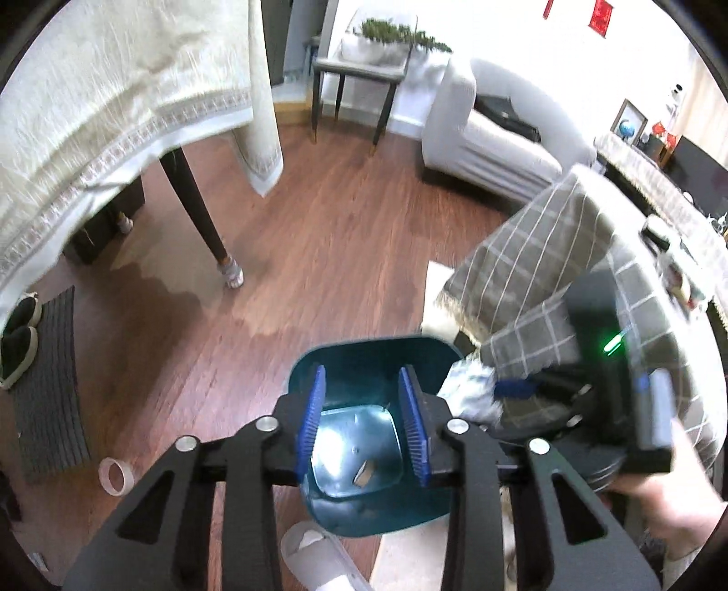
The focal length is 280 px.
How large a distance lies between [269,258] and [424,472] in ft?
2.477

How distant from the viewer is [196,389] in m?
0.505

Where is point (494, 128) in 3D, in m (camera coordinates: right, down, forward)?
(0.539, -0.702, 0.881)

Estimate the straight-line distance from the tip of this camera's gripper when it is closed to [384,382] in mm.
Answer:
372

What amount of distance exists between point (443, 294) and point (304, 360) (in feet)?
0.928

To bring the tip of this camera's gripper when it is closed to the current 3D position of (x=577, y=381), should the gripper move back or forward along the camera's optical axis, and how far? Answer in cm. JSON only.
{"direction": "forward", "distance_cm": 2.4}

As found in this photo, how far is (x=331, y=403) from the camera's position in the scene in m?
0.520

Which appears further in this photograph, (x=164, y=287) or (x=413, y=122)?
(x=413, y=122)

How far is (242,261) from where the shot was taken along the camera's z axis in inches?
28.43

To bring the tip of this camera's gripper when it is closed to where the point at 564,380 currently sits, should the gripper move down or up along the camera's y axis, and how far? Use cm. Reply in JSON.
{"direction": "down", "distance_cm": 2.5}

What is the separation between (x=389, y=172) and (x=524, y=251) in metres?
0.997

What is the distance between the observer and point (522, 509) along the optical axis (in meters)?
0.051

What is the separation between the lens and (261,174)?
1.364ft

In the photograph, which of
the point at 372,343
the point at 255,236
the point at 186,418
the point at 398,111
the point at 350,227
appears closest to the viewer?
the point at 372,343

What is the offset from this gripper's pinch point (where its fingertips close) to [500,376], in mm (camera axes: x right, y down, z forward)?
(154, 48, 145)

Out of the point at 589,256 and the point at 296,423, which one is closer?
the point at 296,423

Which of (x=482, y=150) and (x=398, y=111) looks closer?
(x=482, y=150)

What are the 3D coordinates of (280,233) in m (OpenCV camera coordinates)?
(-0.249, -0.208, 0.809)

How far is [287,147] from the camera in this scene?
1.149m

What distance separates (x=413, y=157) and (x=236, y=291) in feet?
3.711

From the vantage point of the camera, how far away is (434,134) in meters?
0.955

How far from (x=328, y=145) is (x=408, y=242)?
0.733m

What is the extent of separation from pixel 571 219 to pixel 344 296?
56.6 centimetres

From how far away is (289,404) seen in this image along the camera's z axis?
8.9 centimetres

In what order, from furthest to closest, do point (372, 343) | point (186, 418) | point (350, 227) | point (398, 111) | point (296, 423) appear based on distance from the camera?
point (398, 111) > point (350, 227) > point (186, 418) > point (372, 343) > point (296, 423)

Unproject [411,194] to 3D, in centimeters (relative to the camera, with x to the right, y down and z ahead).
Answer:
(20.3, -44.0, 107.5)

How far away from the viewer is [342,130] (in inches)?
53.94
